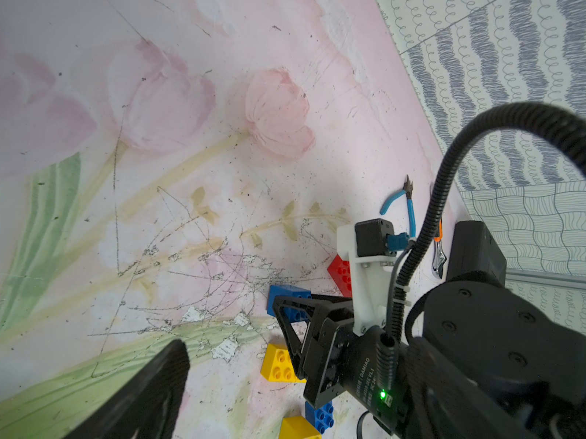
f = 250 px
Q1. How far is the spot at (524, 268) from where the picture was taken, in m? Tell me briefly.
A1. The spot at (524, 268) appears at a camera distance of 0.81 m.

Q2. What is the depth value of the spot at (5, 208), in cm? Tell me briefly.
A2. The range from the camera to the spot at (5, 208) is 17 cm.

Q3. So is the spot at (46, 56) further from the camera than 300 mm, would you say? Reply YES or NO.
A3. NO

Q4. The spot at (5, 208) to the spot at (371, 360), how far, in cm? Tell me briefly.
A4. Measured point to point, the spot at (5, 208) and the spot at (371, 360) are 28 cm apart.

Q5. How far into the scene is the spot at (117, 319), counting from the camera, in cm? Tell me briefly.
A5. The spot at (117, 319) has a depth from the camera of 21 cm.

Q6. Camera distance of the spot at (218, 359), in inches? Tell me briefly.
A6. The camera is separated from the spot at (218, 359) by 10 in.

